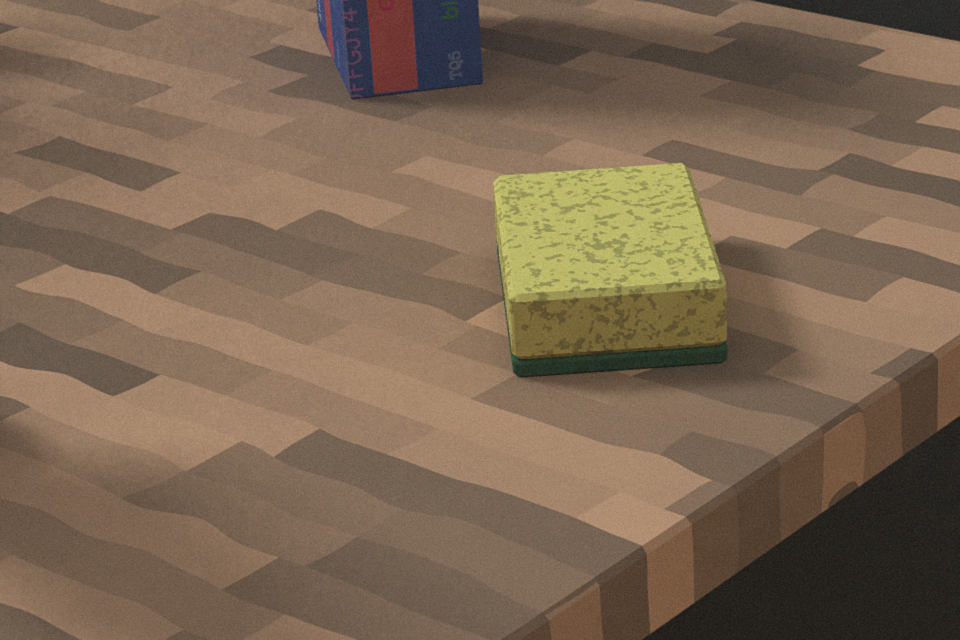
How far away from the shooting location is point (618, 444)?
0.83 meters

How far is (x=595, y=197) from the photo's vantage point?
3.052ft

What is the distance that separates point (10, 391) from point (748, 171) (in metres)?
0.30

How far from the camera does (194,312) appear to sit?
0.93m

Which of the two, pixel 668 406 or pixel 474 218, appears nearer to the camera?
pixel 668 406

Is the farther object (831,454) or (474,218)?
(474,218)

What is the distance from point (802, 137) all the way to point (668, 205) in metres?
0.15

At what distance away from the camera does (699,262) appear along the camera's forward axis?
34.46 inches

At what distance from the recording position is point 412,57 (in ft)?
3.66

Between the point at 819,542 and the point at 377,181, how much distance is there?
600 mm

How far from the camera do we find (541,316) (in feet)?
2.83

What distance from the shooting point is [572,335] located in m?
0.86

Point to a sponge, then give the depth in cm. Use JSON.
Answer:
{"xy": [608, 271], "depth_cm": 87.3}

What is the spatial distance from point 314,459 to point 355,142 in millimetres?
269

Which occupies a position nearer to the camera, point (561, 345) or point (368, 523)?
point (368, 523)

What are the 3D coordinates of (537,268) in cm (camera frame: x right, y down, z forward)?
(1.9, -1.7, 87.8)

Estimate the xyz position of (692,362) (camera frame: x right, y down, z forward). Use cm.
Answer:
(6.8, 1.4, 87.1)

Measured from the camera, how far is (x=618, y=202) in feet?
3.04
